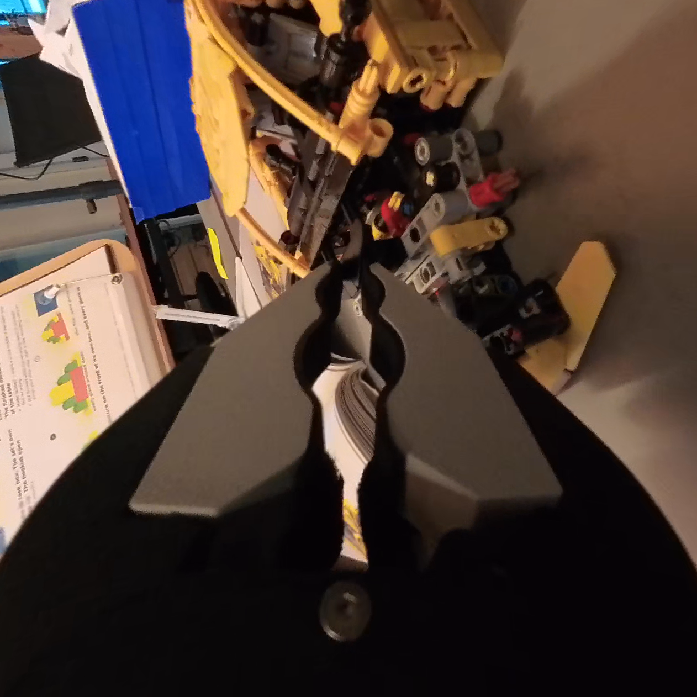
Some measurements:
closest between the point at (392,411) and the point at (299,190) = The point at (392,411)
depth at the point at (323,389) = 28.7 cm
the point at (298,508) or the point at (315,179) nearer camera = The point at (298,508)
